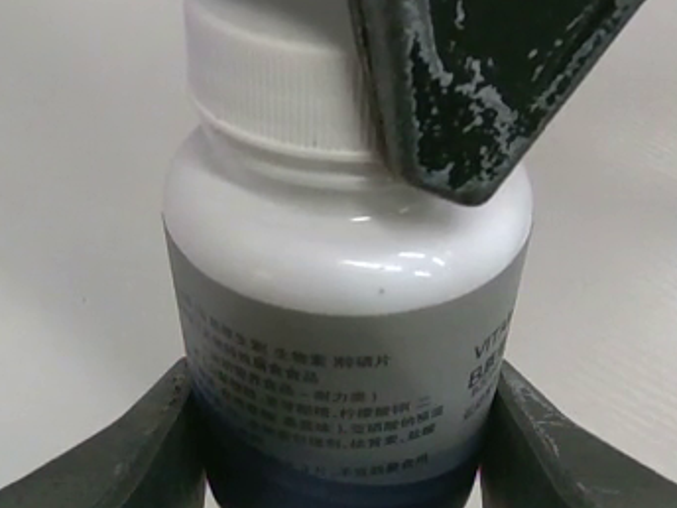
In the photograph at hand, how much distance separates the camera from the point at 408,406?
0.104 m

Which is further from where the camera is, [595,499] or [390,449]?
[390,449]

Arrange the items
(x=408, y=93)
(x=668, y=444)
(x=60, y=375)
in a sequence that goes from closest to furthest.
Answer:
(x=408, y=93)
(x=668, y=444)
(x=60, y=375)

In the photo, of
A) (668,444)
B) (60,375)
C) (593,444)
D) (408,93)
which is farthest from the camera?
(60,375)

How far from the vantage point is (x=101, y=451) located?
99 millimetres

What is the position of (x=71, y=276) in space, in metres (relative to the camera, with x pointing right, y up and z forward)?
(-0.167, -0.014, 0.486)

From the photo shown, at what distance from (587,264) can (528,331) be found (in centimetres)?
4.8

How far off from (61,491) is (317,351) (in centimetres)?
3.4

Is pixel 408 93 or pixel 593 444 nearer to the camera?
pixel 408 93

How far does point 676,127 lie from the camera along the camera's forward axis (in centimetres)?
41.0

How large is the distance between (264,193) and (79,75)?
1.502ft

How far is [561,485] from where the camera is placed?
8.5 centimetres

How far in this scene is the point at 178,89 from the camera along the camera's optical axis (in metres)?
0.488

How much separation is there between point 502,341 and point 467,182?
0.038 meters

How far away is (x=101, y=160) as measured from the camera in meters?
0.494

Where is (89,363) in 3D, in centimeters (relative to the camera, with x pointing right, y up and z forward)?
(-15.3, -6.7, 47.4)

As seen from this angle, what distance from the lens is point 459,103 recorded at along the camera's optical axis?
0.077m

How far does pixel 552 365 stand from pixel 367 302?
33.9cm

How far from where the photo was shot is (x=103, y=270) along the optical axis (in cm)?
48.1

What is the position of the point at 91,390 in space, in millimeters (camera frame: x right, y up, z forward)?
(-151, -84, 470)

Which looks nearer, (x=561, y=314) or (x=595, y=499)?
(x=595, y=499)

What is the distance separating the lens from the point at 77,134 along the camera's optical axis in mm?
501
